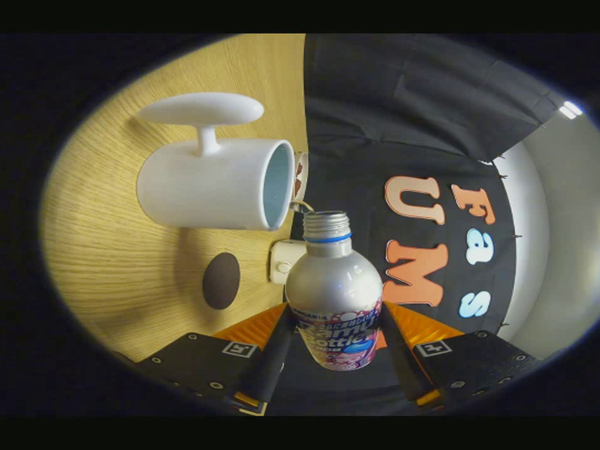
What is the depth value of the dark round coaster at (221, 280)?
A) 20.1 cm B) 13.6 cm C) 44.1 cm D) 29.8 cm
D
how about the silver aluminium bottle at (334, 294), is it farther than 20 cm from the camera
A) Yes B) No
B
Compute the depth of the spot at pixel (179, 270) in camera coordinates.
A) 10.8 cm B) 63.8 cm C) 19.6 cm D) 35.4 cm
C
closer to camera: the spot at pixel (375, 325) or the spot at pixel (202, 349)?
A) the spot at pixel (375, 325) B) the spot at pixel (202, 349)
B
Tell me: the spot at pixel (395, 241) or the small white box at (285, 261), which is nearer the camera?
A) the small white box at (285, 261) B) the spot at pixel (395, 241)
A
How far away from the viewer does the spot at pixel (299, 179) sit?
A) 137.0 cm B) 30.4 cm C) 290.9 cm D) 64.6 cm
D
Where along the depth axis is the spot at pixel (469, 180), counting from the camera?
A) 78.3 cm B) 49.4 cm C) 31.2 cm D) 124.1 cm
A
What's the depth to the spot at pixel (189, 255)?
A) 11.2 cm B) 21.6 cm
B
